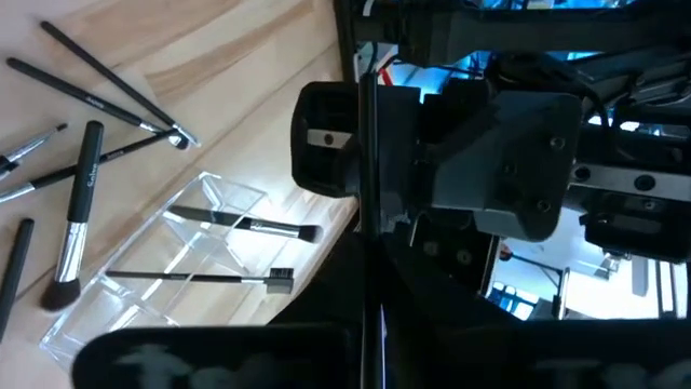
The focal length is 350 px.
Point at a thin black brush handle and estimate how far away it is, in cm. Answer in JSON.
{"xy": [87, 163], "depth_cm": 22.5}
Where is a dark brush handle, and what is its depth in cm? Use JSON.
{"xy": [58, 84], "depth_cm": 21.6}
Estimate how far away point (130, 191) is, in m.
0.28
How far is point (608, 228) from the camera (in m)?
0.15
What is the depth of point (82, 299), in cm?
26.8
